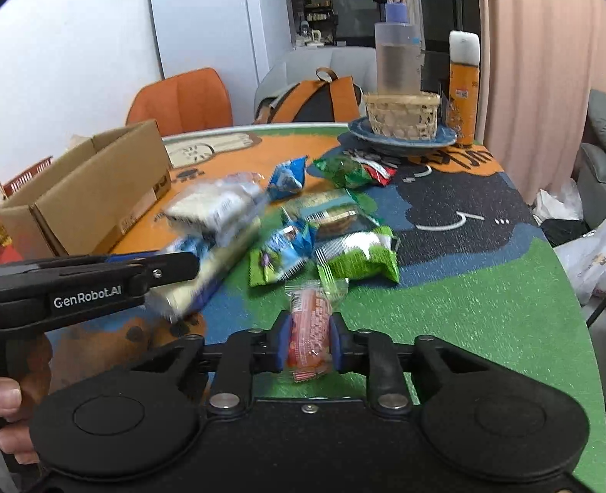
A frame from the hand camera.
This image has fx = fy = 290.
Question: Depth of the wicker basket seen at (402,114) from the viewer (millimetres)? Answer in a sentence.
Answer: Relative to the camera, the wicker basket seen at (402,114) sits at a depth of 330 mm.

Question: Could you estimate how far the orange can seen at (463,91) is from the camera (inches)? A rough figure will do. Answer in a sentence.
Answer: The orange can seen at (463,91) sits 13 in from the camera.

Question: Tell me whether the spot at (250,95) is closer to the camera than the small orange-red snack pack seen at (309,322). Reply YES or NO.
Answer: NO.

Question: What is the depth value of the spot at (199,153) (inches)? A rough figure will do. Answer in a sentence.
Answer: Along the camera's viewing axis, the spot at (199,153) is 19 in out.

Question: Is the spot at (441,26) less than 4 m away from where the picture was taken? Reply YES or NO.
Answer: YES.

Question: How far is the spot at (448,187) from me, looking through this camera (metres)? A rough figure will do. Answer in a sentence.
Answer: The z-distance from the camera to the spot at (448,187) is 0.30 m.

